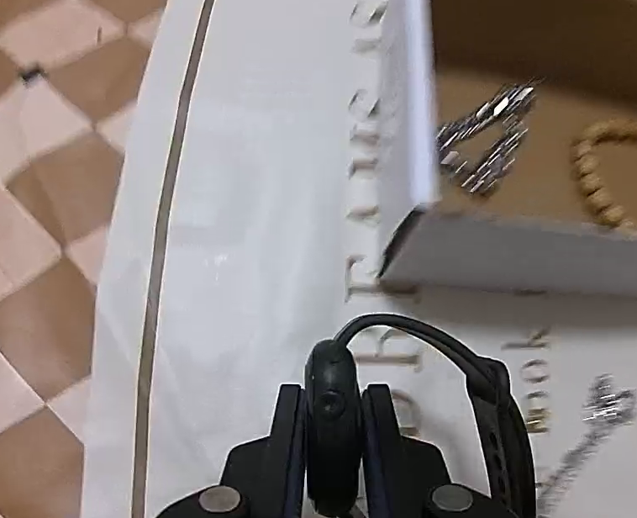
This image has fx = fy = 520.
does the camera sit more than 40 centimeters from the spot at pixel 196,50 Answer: no
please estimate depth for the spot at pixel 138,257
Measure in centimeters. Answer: 19.5
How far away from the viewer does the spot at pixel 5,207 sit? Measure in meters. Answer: 0.197
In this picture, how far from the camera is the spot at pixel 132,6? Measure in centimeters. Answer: 23.8
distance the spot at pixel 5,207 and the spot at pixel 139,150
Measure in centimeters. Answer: 6.7
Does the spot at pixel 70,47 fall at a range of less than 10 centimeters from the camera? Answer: no
